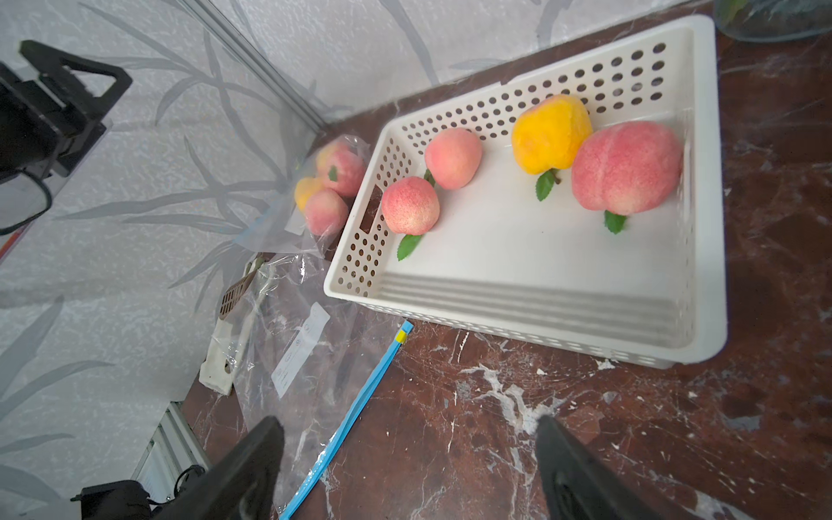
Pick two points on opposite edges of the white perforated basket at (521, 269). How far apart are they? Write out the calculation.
Actual size ≈ 33.8 cm
Edges: (355, 202), (721, 190)
Apparent size = √((721 − 355)² + (202 − 190)²) = 366 px
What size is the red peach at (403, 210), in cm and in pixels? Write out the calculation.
Actual size ≈ 7.2 cm
Edges: (385, 220), (436, 194)
Apparent size = √((436 − 385)² + (220 − 194)²) = 57 px
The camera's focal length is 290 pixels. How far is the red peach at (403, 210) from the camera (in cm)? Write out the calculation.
Depth = focal length × actual size ÷ apparent size = 290 × 7.2 ÷ 57 = 36.6 cm
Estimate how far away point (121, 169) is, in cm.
55.5
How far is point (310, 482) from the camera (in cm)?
35.2
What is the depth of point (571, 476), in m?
0.074
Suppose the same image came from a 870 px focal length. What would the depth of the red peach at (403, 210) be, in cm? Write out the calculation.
Depth = focal length × actual size ÷ apparent size = 870 × 7.2 ÷ 57 = 109.9 cm
